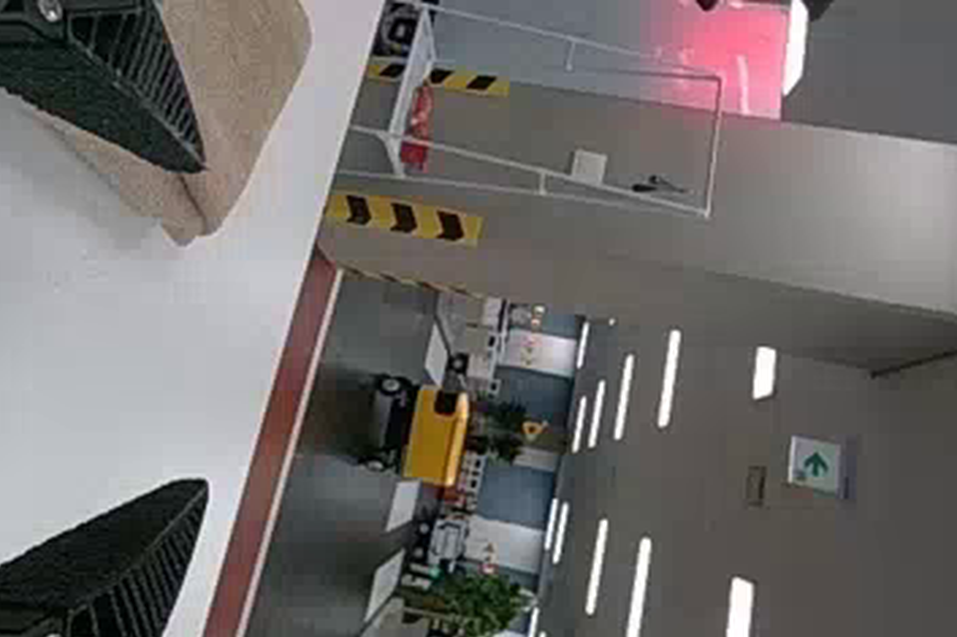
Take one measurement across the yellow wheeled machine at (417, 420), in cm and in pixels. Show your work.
True span ≈ 69.8 cm
Edge pixels: (405, 475), (425, 385)
Span in pixels = √((425 - 405)² + (475 - 385)²) = 92 px
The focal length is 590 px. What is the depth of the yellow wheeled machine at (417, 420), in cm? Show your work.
Distance = focal length · true span / span in pixels = 590 · 69.8 / 92 = 447.6 cm
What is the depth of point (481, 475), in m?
14.073
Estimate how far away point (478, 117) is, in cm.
240.4
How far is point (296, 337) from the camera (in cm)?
280.6
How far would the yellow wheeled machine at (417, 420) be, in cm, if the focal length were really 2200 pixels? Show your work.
Distance = focal length · true span / span in pixels = 2200 · 69.8 / 92 = 1669.1 cm
